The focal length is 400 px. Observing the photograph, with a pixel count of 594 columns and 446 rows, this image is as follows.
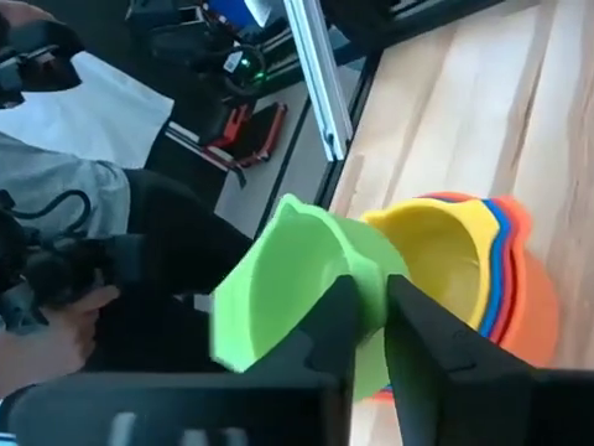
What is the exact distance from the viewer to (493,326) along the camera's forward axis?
117 mm

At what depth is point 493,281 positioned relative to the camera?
121mm

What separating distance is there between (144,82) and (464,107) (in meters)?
2.218

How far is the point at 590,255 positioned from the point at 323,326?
0.139 metres

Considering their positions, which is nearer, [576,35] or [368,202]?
[576,35]

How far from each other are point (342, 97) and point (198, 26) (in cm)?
23.3

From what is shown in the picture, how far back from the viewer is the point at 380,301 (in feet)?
0.310

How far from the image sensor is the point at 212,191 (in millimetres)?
2408

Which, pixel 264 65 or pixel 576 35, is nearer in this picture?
pixel 576 35

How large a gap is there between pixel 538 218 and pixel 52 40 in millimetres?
465

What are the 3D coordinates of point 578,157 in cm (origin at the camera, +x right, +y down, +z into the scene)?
(12.9, -3.0, 17.2)

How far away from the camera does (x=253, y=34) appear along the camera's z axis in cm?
50.7

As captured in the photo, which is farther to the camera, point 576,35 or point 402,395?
point 576,35

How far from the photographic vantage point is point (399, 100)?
0.292 m

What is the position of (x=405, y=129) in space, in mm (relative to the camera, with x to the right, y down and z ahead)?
(76, -65, 273)

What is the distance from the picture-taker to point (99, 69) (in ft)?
6.658

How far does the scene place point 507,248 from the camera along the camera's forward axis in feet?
0.413
